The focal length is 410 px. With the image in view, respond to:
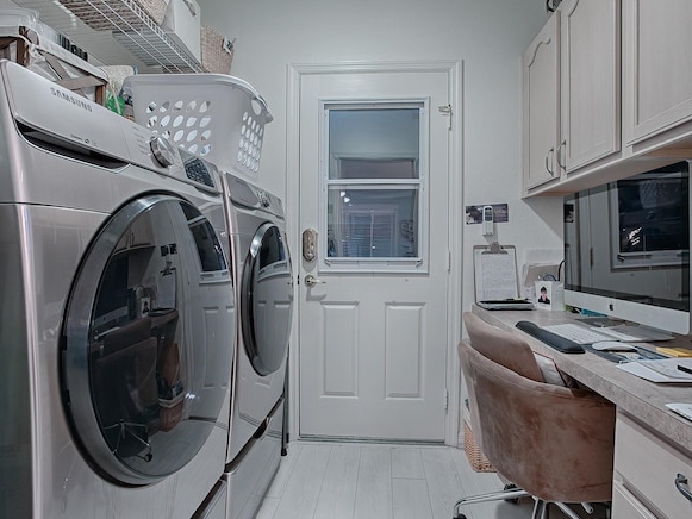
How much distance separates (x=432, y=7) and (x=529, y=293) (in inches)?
65.8

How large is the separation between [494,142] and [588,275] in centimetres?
94

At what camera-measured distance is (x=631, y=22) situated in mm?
1307

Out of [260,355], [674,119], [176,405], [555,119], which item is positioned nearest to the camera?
[176,405]

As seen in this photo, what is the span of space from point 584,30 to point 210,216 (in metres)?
1.59

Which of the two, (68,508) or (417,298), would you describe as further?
(417,298)

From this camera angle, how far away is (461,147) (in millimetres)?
2284

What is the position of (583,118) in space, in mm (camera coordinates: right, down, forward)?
(937, -557, 1614)

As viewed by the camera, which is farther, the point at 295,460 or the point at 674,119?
the point at 295,460

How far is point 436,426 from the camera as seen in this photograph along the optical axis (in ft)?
7.53

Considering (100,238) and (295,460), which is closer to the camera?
(100,238)

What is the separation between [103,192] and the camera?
0.69 meters

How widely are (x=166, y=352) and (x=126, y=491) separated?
9.8 inches

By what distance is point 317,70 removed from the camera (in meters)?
2.35

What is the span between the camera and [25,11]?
1307 millimetres

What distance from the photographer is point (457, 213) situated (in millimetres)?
2287

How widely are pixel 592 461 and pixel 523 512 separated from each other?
73 cm

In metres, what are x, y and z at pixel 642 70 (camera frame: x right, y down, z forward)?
(0.92, -0.58, 1.26)

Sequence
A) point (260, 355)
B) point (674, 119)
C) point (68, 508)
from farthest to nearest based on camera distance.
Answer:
point (260, 355) > point (674, 119) > point (68, 508)

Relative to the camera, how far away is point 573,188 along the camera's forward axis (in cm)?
204

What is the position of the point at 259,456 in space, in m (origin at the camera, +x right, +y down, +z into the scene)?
(-0.33, 0.76, 1.61)

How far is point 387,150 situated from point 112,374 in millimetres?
1962

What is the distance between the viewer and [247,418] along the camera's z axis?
1400mm
